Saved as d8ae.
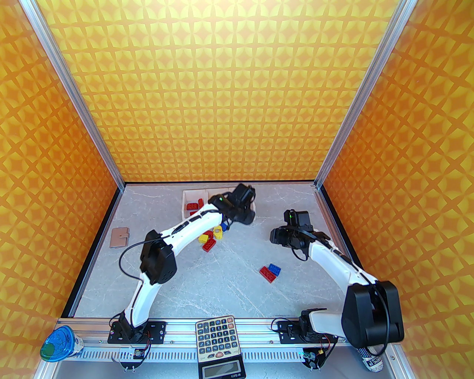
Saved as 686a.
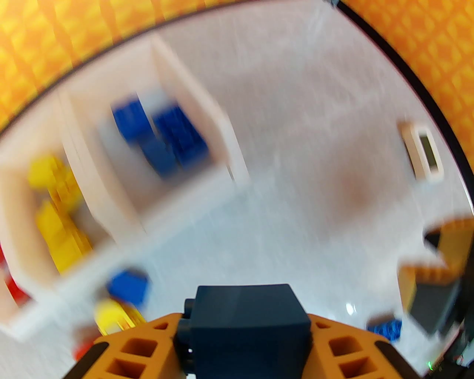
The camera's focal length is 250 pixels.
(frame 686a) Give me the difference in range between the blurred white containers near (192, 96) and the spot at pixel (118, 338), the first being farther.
134 mm
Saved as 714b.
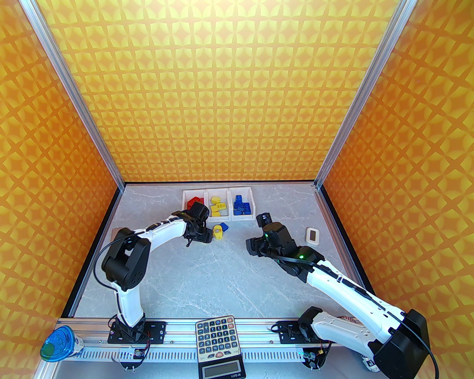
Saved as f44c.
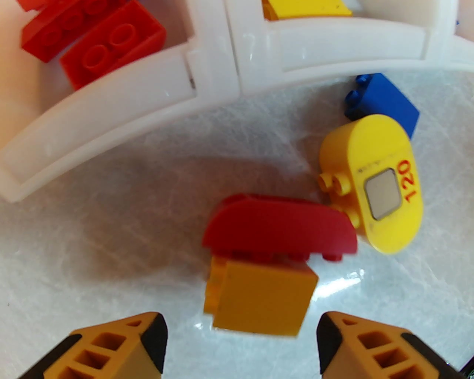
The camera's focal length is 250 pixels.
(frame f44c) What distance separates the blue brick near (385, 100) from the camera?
103 mm
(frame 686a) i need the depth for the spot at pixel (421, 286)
119 mm
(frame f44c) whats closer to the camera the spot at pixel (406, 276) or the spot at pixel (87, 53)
the spot at pixel (87, 53)
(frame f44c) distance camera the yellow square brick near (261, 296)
92 mm
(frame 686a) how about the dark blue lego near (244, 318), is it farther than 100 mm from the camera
no
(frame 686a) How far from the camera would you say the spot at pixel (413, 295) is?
126 mm
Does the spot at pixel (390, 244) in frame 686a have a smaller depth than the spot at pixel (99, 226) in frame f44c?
no
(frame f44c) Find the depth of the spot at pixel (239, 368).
130 mm
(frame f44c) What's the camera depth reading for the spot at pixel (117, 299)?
120 mm
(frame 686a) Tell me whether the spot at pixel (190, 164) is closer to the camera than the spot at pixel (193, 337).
no
